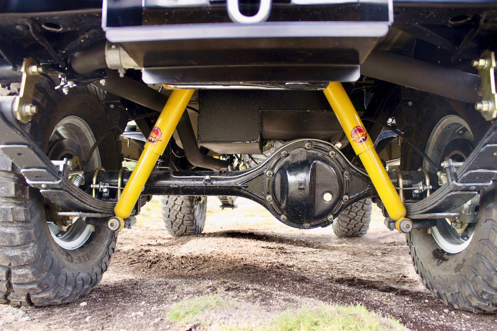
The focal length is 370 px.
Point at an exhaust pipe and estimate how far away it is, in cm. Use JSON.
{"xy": [140, 98], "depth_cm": 128.9}
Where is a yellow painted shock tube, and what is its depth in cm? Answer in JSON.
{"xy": [364, 150], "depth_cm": 119.0}
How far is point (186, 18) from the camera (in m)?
0.80
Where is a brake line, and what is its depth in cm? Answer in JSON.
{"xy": [403, 138], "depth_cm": 130.3}
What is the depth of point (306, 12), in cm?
78.8
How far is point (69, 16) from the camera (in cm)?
86.2
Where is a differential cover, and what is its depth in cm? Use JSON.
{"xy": [306, 183], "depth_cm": 126.6}
